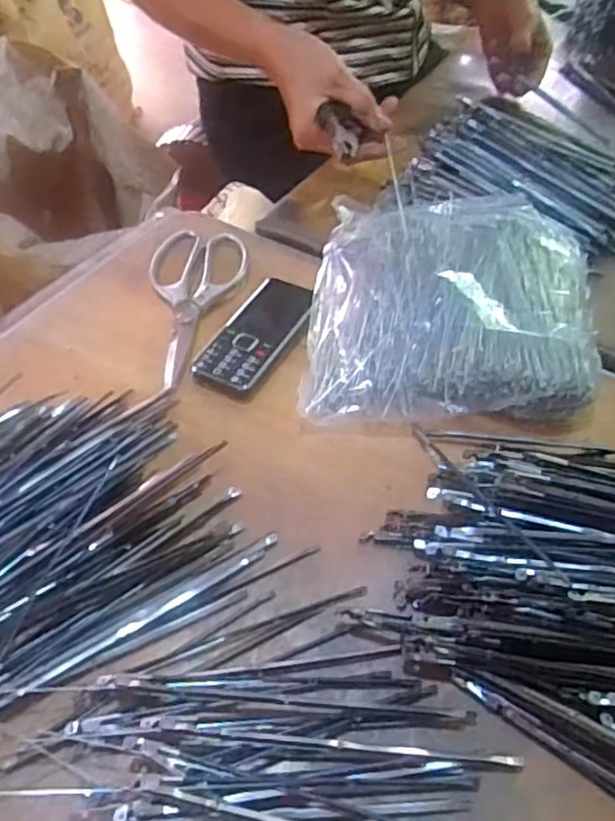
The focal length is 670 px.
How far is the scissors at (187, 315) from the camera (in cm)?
55.9
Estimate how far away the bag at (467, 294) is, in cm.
53.2
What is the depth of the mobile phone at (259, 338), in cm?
53.2
